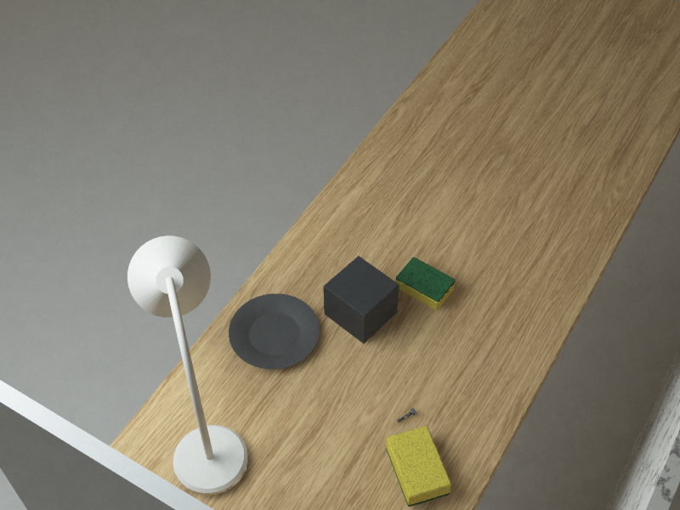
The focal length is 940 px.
> Work out how far the box at pixel (360,299) is from the camera's viewpoint. (in metres) Tell me briefly.
Roughly 1.6 metres from the viewpoint.
> I'd like the distance from the camera to the sponge at pixel (418,466). (in metres) Answer in a sentence.
I'd estimate 1.4 metres.
> Which is nearest the camera out of the plate at pixel (274,331) and the surface at (491,497)? Tell me briefly.
The plate at pixel (274,331), it seems.
> So how far away from us is the surface at (142,325) in this picture, in metres? Tell me briefly.
2.7 metres from the camera.
